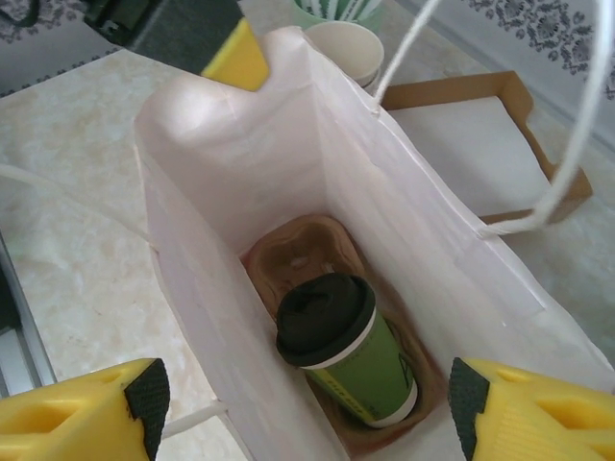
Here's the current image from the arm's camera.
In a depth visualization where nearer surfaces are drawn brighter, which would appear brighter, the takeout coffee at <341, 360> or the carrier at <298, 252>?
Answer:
the takeout coffee
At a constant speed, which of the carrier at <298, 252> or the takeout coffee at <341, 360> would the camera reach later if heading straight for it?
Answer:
the carrier
